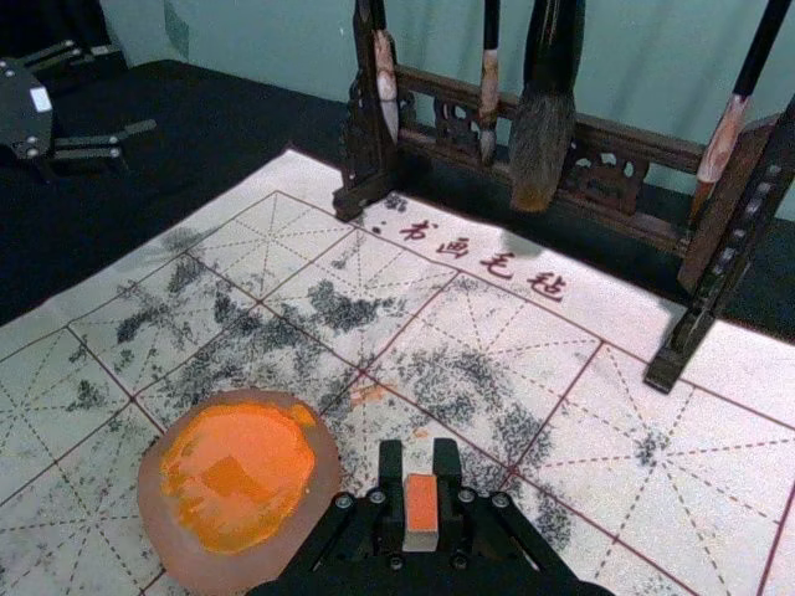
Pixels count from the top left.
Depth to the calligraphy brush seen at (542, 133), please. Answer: Around 23.9 centimeters.
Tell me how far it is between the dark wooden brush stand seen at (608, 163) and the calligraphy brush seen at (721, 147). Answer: Around 6.3 centimeters.
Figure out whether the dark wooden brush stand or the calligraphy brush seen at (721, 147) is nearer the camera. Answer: The calligraphy brush.
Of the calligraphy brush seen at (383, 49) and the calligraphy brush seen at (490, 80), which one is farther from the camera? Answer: The calligraphy brush seen at (383, 49).
